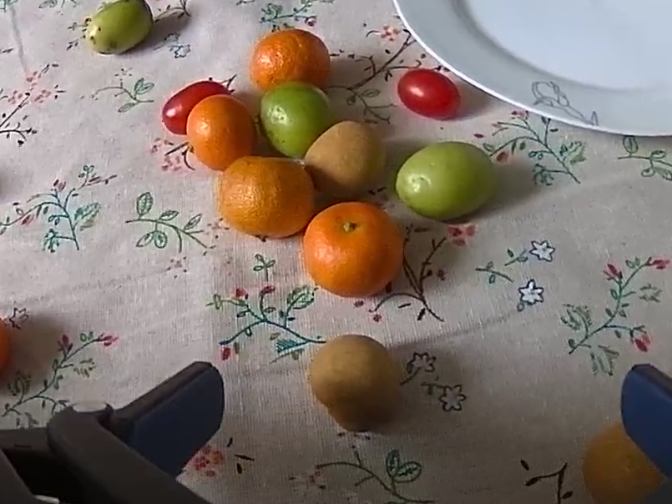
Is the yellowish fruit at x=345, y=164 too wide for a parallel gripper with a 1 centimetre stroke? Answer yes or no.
yes
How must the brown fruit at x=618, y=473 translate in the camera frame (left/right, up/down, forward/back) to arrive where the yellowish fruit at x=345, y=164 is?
left 8.2 centimetres, up 9.0 centimetres, forward 6.1 centimetres
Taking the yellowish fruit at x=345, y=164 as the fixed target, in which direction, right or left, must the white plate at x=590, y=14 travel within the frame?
left
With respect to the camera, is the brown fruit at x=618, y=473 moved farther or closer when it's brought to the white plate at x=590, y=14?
farther
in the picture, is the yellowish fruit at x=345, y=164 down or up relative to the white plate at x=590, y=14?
down
